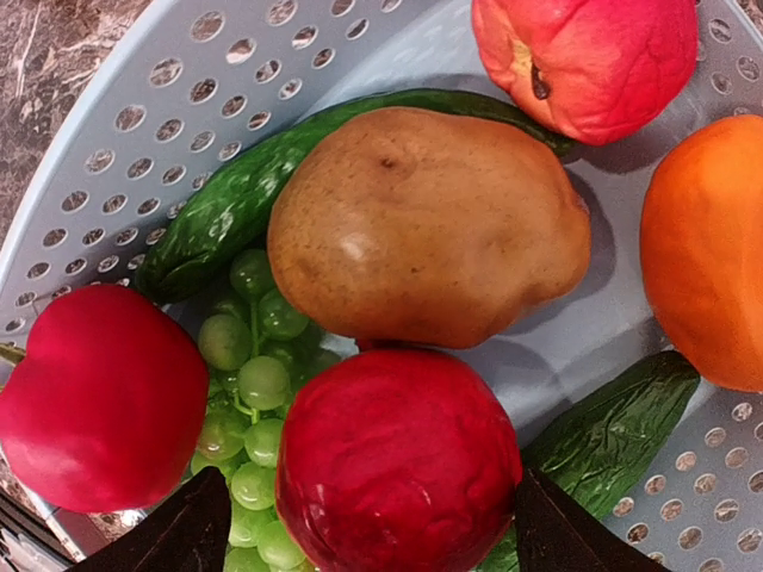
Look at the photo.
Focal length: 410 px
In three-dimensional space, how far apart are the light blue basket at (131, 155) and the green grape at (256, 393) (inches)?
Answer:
3.2
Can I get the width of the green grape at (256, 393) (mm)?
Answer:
17
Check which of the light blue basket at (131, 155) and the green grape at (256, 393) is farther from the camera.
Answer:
green grape
